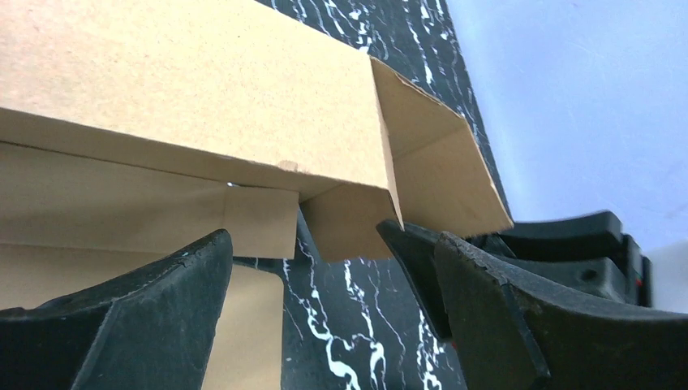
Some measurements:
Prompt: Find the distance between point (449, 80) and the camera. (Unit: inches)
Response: About 20.9 inches.

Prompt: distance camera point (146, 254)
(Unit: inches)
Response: About 9.5 inches.

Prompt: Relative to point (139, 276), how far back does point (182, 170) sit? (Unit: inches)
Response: About 6.4 inches.

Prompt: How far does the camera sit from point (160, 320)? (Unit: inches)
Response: About 3.5 inches.

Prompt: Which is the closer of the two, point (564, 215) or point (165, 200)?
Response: Point (165, 200).

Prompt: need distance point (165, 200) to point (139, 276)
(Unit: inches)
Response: About 7.0 inches.

